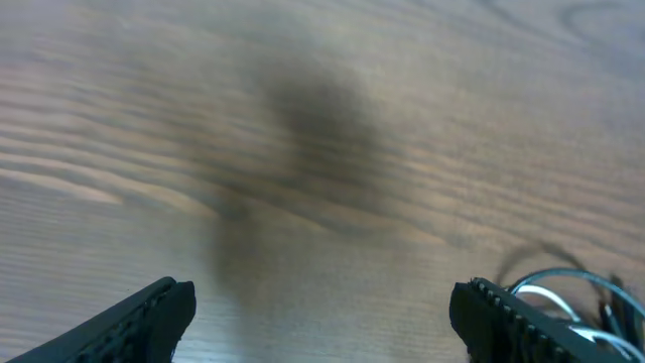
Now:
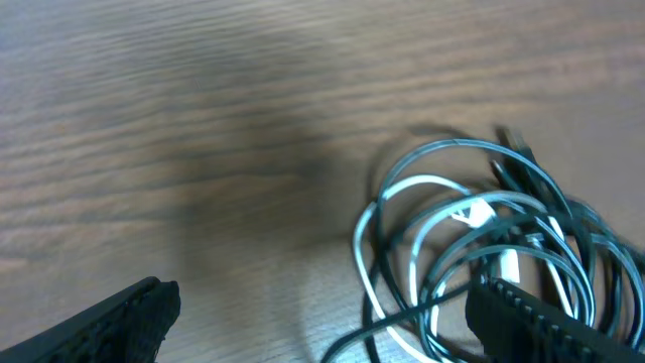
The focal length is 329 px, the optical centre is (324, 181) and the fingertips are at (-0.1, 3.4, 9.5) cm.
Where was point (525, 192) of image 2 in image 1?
[628, 342]
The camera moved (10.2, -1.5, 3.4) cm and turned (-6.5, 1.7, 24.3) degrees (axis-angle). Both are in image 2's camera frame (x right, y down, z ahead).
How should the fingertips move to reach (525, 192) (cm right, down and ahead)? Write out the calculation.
Match in image 1: (628, 342)
Lens distortion: small
With the camera's turn undone = (628, 342) rotated by (6.5, -1.7, -24.3) degrees = (633, 168)
Shift in x = 633 - 525 = 108 px
Pixels from centre = 633 - 324 = 309 px
Depth = (focal length * move right - pixels from centre * move ahead) / shift = (329 * 10.2 - 309 * 3.4) / 108 = (3355.8 - 1050.6) / 108 = 2305.2 / 108 = 21.3 cm
Right of the camera = (x - centre x) * depth / focal length = (525 - 324) * 21.3 / 329 = 13.0 cm
Down from the camera = (y - centre y) * depth / focal length = (192 - 181) * 21.3 / 329 = 0.7 cm
From the fingertips = (right, down, depth) - fingertips = (13.0, 0.7, 21.3) - (-0.1, 3.4, 9.5) = (13.1, -2.7, 11.8) cm
Would the fingertips close on that exact spot? no
